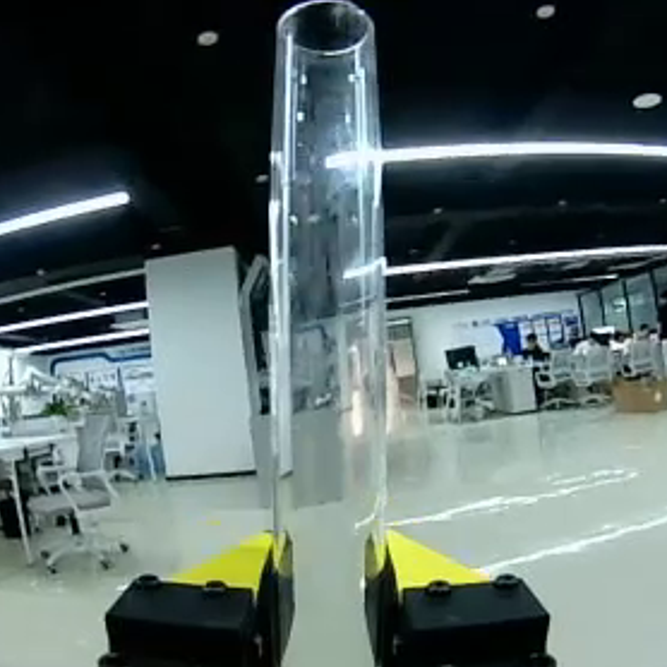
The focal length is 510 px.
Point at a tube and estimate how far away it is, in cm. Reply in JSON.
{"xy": [322, 209], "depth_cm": 10.7}
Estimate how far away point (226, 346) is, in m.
5.01
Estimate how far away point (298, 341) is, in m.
0.10
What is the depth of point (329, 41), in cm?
11.3
